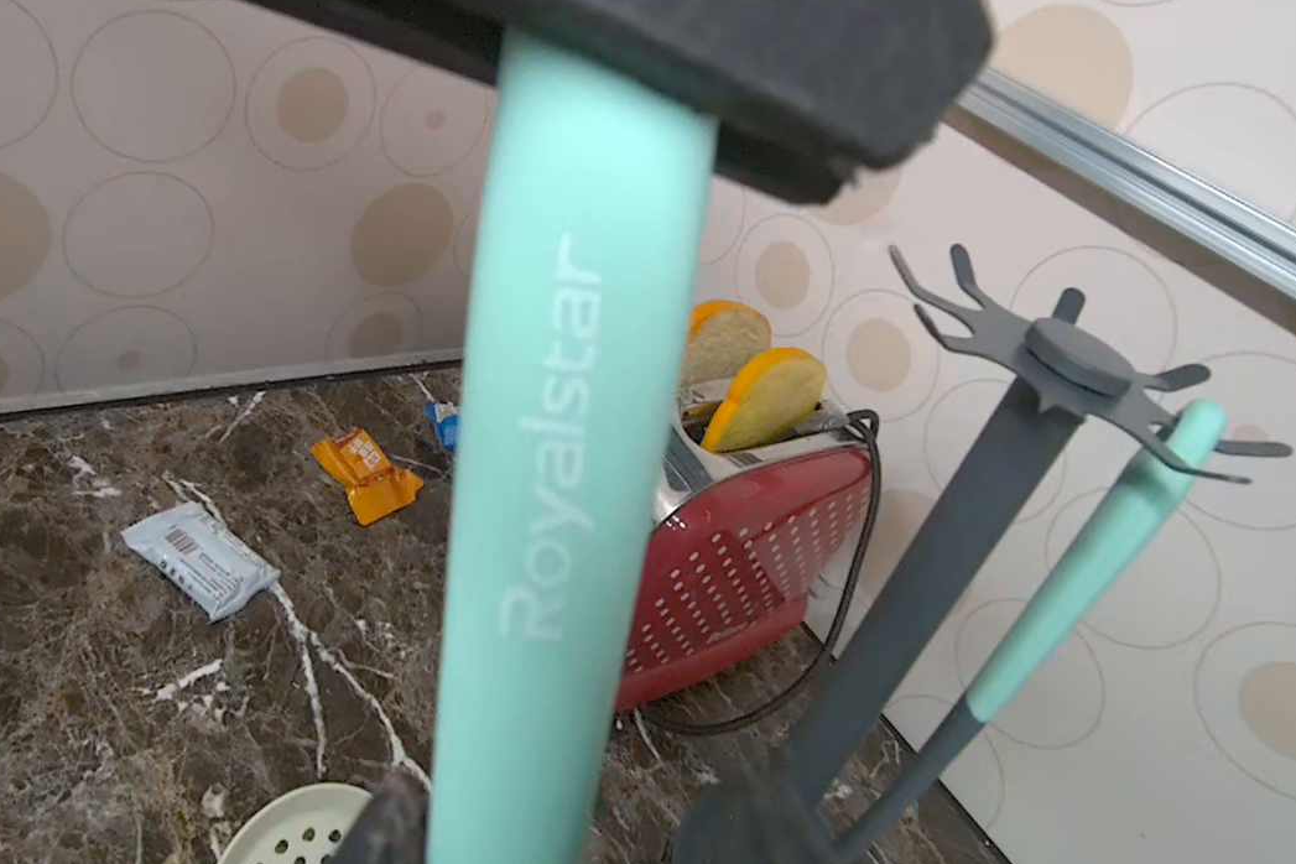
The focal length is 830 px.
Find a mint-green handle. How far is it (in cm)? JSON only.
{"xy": [602, 155], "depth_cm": 7.0}
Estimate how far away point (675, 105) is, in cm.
7.1
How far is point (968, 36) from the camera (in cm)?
7.2
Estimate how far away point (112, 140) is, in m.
0.575
